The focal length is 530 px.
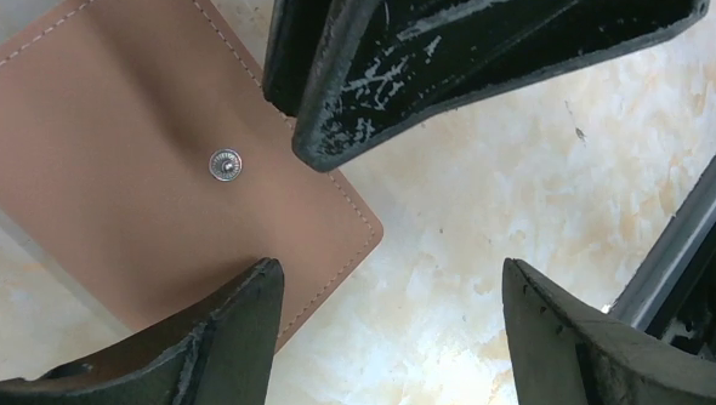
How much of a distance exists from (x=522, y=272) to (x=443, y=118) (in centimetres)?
9.4

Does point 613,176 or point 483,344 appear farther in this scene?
point 613,176

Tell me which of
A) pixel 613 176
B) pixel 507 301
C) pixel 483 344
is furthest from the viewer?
pixel 613 176

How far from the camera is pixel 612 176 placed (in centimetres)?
26.0

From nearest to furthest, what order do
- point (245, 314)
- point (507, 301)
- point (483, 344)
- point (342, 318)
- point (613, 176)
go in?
point (245, 314) < point (507, 301) < point (342, 318) < point (483, 344) < point (613, 176)

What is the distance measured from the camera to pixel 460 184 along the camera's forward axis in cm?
21.6

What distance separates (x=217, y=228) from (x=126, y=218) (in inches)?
0.89

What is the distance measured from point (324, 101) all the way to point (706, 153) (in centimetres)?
29.5

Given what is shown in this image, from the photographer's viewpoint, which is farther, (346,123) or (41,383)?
(346,123)

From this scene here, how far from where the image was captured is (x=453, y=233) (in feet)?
0.70

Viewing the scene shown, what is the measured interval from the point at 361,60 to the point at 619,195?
0.22 meters

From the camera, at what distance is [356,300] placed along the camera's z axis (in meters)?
0.20

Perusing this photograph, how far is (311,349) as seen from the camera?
189 mm

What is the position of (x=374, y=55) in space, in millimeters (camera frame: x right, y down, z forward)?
(3, -25, 91)

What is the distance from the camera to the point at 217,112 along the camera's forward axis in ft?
0.47

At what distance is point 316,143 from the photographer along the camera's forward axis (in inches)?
4.07

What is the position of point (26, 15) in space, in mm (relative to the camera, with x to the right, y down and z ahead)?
(-90, -51, 146)

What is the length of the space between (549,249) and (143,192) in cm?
17.9

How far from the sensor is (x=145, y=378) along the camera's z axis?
0.233 ft

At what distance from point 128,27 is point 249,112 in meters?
0.04

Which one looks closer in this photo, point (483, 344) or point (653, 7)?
point (653, 7)

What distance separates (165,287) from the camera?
14.4cm

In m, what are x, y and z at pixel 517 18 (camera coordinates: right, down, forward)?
(0.030, -0.034, 0.095)
